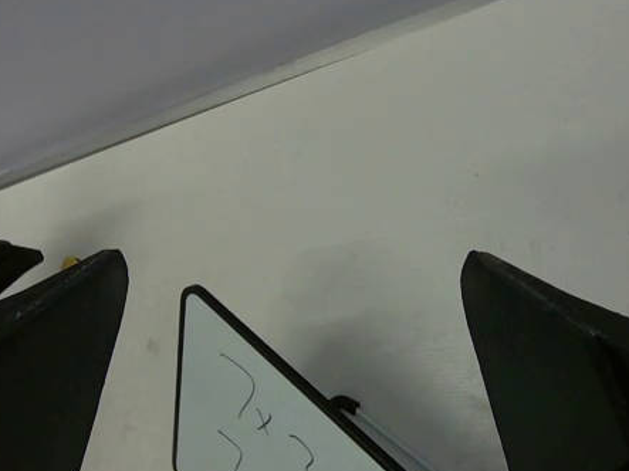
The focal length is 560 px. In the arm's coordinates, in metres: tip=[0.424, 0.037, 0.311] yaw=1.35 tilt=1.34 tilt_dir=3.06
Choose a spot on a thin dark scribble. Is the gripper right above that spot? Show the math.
Thin dark scribble: at (222, 355)
Spot straight below the gripper: (508, 370)
Error right in the image ≈ -0.153 m
Error up in the image ≈ 0.006 m
Image right, in the arm's axes = (cos(yaw), sin(yaw)) = (cos(1.35), sin(1.35)) = (0.219, 0.976)
Image up, in the arm's axes = (-sin(yaw), cos(yaw)) = (-0.976, 0.219)
Move = error right * image right + error up * image up = -0.153 * (0.219, 0.976) + 0.006 * (-0.976, 0.219) = (-0.039, -0.148) m
New position = tip + move = (0.424, 0.037) + (-0.039, -0.148) = (0.385, -0.111) m
Length of the move = sqrt((-0.039)^2 + (-0.148)^2) = 0.153 m
Lined up (within 0.02 m)? 0.153 >= 0.02, so no
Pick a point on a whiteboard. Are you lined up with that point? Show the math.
Whiteboard: at (266, 454)
Spot straight below the gripper: (508, 370)
Error right in the image ≈ -0.135 m
Error up in the image ≈ -0.053 m
Image right, in the arm's axes = (cos(yaw), sin(yaw)) = (cos(1.35), sin(1.35)) = (0.219, 0.976)
Image up, in the arm's axes = (-sin(yaw), cos(yaw)) = (-0.976, 0.219)
Move = error right * image right + error up * image up = -0.135 * (0.219, 0.976) + (-0.053) * (-0.976, 0.219) = (0.022, -0.143) m
New position = tip + move = (0.424, 0.037) + (0.022, -0.143) = (0.446, -0.106) m
Length of the move = sqrt(0.022^2 + (-0.143)^2) = 0.145 m
Lined up (within 0.02 m)? 0.145 >= 0.02, so no
